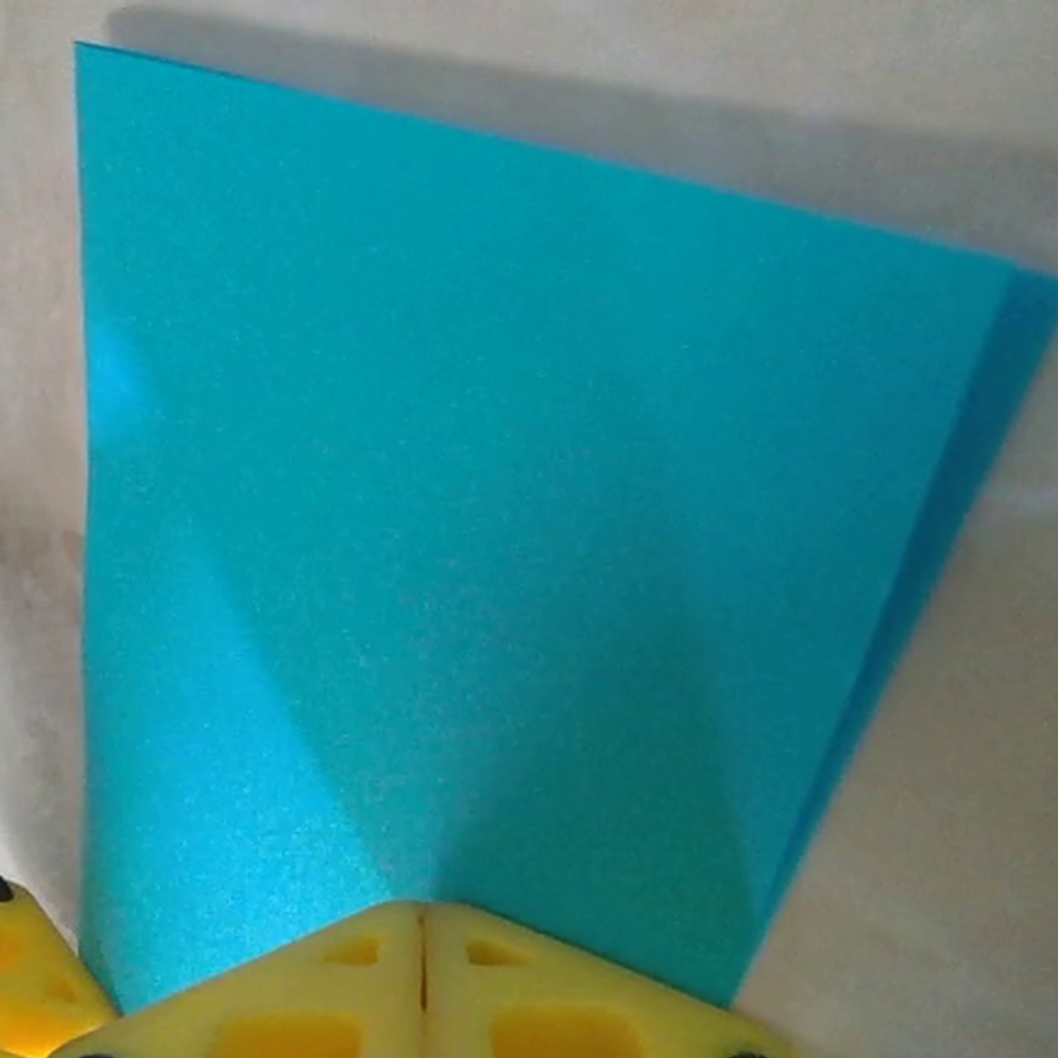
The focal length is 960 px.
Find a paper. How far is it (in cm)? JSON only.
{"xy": [533, 480], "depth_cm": 7.2}
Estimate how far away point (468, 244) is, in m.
0.072
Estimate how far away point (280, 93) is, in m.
0.083
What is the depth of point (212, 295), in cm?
9.8
